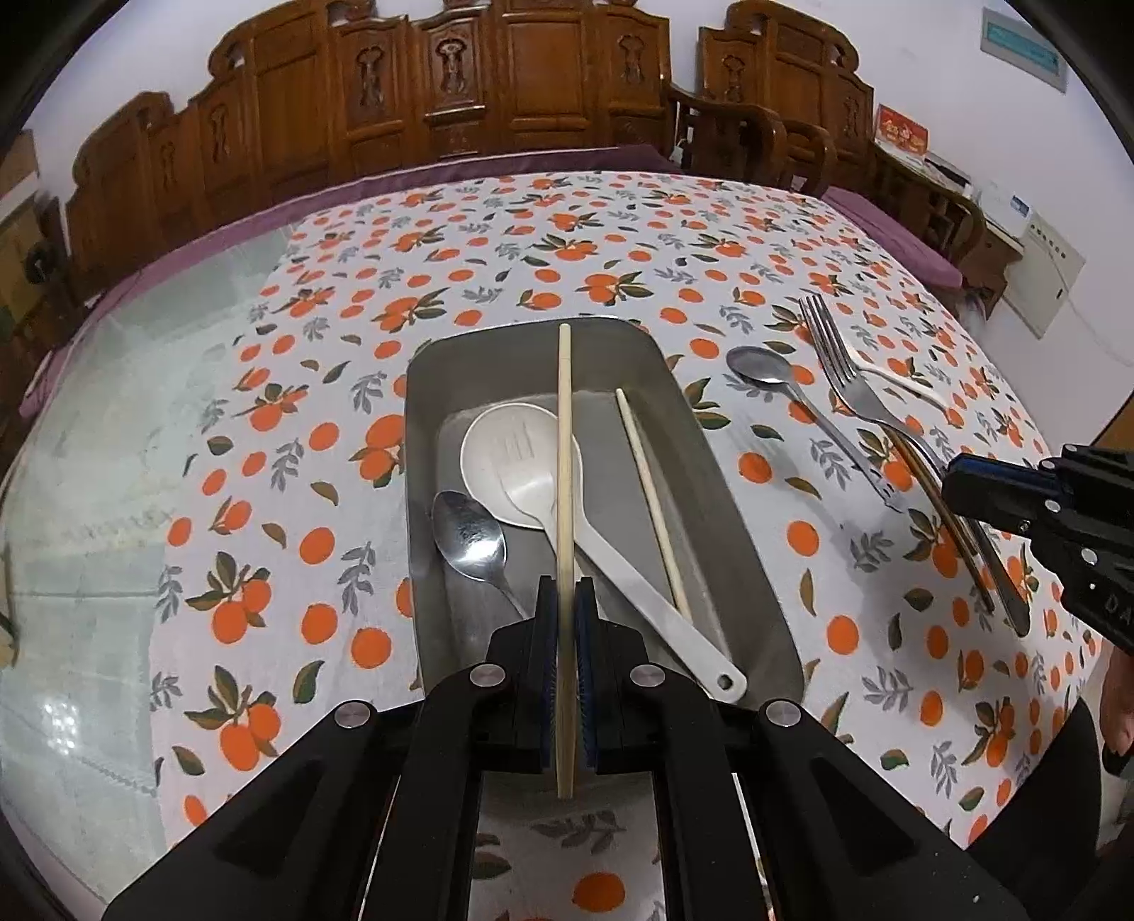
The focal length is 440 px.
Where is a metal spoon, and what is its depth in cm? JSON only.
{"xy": [466, 532], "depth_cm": 18.7}
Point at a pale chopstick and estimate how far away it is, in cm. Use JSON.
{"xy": [624, 407], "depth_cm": 24.6}
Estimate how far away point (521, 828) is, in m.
0.135
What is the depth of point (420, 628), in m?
0.136
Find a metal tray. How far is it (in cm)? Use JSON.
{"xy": [470, 372], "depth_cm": 22.4}
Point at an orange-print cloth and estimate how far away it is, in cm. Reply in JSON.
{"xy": [285, 606], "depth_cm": 18.1}
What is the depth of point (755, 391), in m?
0.268
